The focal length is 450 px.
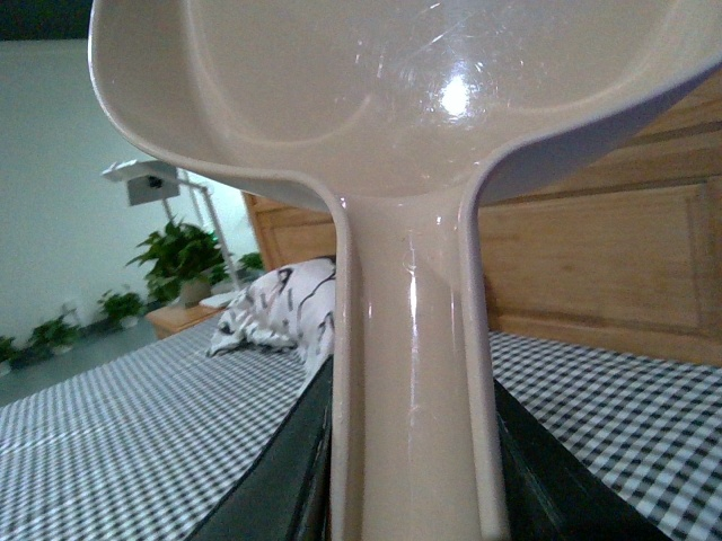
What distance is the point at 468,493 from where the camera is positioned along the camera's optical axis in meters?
0.075

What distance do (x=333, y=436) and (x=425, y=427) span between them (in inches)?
0.66

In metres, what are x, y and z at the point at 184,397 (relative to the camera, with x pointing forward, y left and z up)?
(0.935, 0.366, -0.251)

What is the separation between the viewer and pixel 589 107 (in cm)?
14.9

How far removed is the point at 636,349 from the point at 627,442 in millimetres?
238

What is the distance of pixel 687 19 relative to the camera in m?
0.138

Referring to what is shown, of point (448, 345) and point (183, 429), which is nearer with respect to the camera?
point (448, 345)

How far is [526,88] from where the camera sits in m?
0.158

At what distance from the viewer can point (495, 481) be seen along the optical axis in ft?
0.228

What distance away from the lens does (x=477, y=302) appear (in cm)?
8.1

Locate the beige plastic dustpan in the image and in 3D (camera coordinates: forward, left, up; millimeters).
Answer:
(406,102), at (171, -18, 67)

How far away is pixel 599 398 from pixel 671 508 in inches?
8.16

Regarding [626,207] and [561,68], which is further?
[626,207]

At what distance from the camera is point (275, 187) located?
0.110 metres

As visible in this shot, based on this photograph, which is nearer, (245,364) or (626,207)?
(626,207)

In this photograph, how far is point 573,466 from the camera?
0.071 m

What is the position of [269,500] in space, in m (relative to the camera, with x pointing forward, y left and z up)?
(0.063, 0.013, -0.031)
